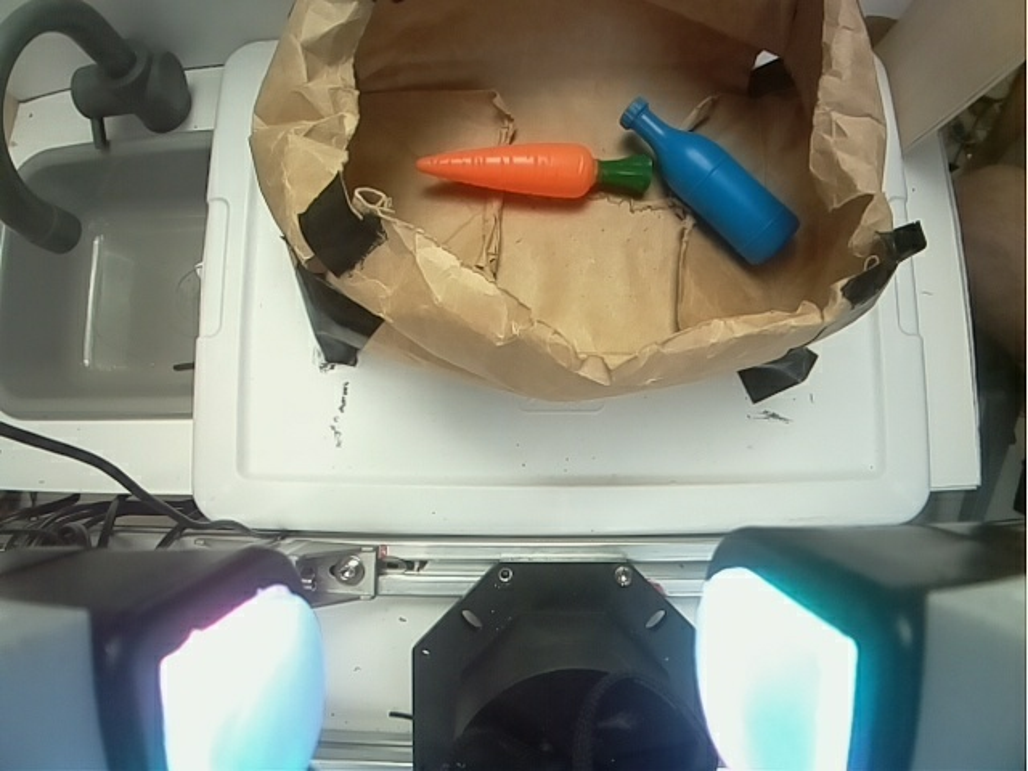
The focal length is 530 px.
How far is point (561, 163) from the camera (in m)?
0.279
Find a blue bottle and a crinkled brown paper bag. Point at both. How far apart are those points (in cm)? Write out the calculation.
Blue bottle: pixel (701, 172), depth: about 27.2 cm
Crinkled brown paper bag: pixel (601, 296), depth: about 29.7 cm
Offset in the image plane: about 7.8 cm
Depth offset = 29.7 - 27.2 = 2.5 cm
Total distance = sqrt(offset in the image plane^2 + depth offset^2) = sqrt(7.8^2 + 2.5^2) = 8.2 cm
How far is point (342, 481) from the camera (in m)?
0.289
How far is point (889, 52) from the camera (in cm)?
29.1
